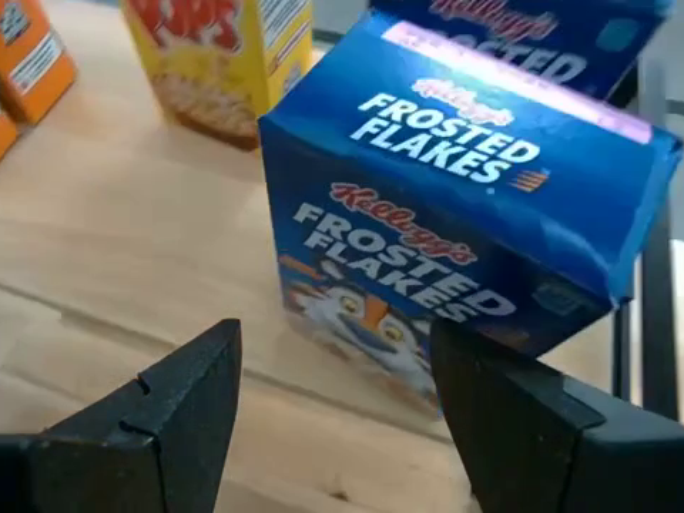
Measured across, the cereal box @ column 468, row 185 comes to 6.9 cm.
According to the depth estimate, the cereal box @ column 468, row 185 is 7.9 cm from the camera.
